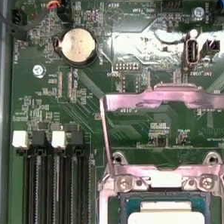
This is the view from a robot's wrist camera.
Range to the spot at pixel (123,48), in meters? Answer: Depth: 0.182 m.
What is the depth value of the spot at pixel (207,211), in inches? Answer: Estimated at 6.4 in.
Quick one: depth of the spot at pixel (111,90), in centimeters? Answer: That's 18.1 cm.
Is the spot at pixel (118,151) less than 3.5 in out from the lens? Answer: no
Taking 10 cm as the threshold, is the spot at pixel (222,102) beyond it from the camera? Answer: yes
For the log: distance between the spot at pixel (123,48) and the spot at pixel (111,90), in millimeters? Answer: About 26 mm apart.
